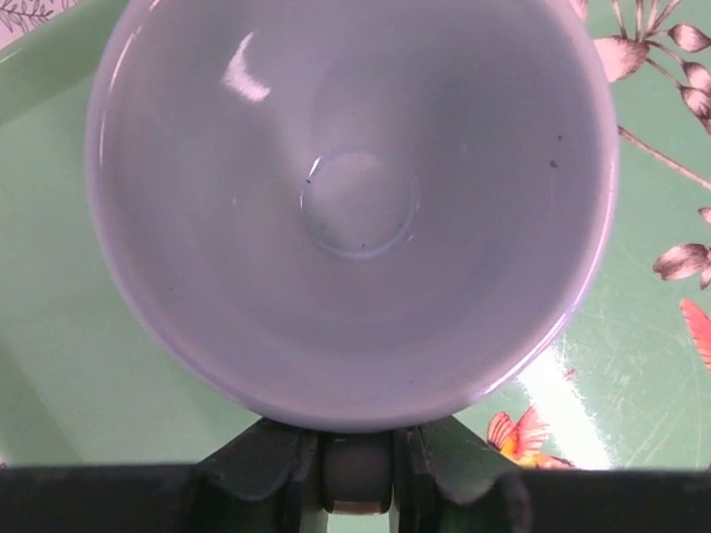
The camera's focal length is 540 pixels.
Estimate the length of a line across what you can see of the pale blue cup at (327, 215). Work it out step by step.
Physical size: about 8.7 cm
Endpoints: (93, 215), (610, 215)
Apparent size = 610 - 93 = 517 px
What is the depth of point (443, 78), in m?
0.11
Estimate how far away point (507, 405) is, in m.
0.20
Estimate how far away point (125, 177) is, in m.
0.09
